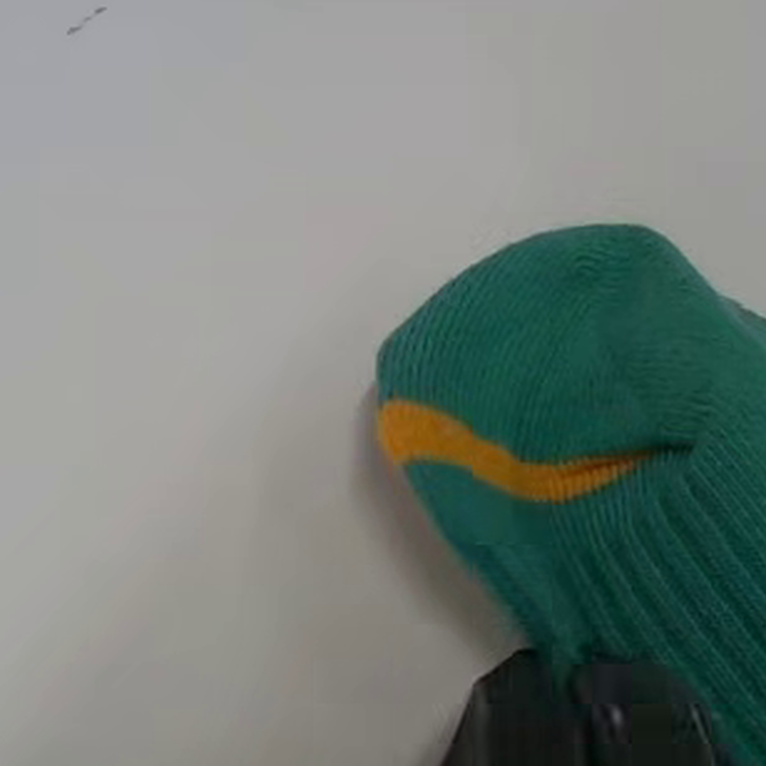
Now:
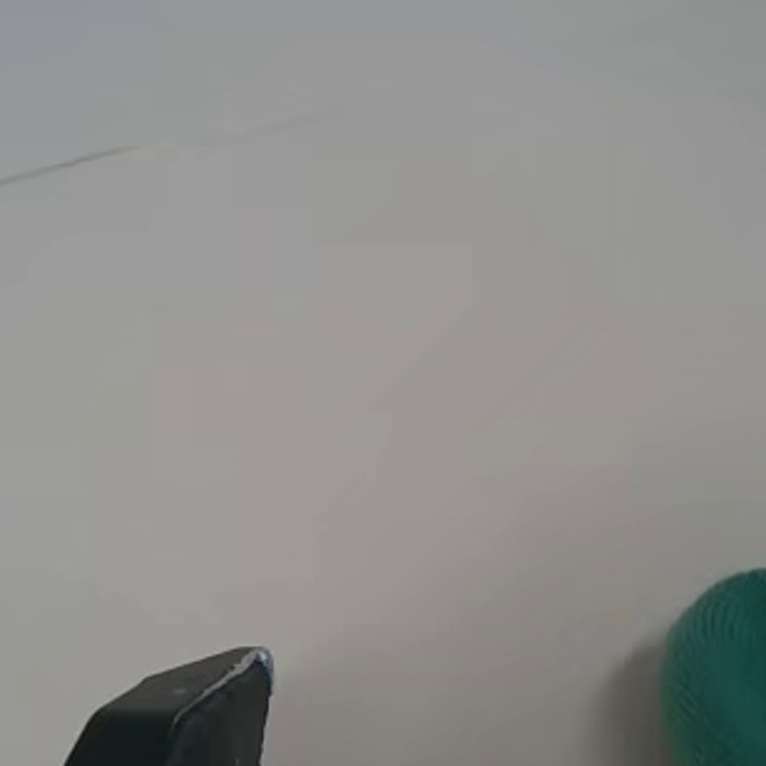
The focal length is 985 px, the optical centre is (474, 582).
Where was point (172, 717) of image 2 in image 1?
on the gripper
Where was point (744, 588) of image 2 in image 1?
moved
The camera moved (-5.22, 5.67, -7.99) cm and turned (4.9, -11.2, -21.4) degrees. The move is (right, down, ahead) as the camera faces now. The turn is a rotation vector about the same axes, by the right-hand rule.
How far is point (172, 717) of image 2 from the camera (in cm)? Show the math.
Match in image 1: it moves with the camera, so can't triangulate
Estimated depth ≈ 7.3 cm
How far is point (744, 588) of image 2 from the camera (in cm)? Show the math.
Match in image 1: it moved, so can't triangulate
Estimated depth ≈ 12.2 cm
